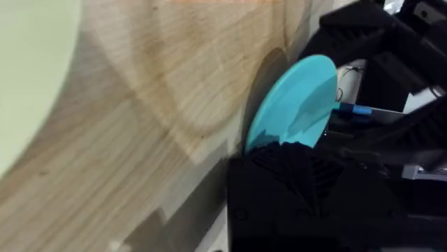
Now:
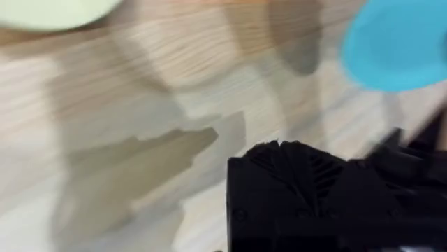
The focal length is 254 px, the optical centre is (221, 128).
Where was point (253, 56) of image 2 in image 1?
[243, 97]
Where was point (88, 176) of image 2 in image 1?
out of view
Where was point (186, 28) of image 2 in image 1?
[168, 101]
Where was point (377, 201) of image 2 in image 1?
on the gripper
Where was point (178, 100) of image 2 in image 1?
[166, 216]
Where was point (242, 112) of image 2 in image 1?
hidden
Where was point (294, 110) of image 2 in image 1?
hidden
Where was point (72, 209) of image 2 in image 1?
out of view
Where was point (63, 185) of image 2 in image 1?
out of view
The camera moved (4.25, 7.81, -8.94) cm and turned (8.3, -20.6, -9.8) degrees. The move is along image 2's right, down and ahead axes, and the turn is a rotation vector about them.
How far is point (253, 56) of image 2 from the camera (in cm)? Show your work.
Match in image 1: (243, 97)
Lens distortion: small
Without the rotation = (243, 97) rotated by (-8.3, 20.6, 9.8) degrees = (344, 146)
Disparity in x = 344 - 253 = 91 px
Pixels from centre = 344 - 221 = 123 px
Depth = (focal length * move right - pixels from centre * move ahead) / disparity = (254 * 4.25 - 123 * (-8.94)) / 91 = (1079.5 - (-1099.62)) / 91 = 2179.12 / 91 = 23.9 cm
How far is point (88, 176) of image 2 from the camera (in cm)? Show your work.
Match in image 1: out of view, so can't triangulate
Depth ≈ 17.6 cm
